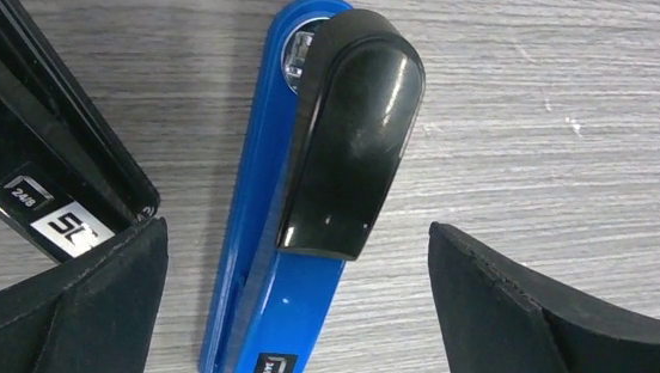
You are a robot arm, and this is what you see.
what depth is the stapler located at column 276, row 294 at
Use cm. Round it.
approximately 15cm

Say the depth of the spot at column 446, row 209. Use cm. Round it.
approximately 22cm

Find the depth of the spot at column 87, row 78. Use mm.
approximately 164mm

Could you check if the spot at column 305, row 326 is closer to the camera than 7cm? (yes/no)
no

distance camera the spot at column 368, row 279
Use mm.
approximately 219mm

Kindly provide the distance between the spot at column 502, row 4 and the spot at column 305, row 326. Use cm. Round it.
approximately 14cm

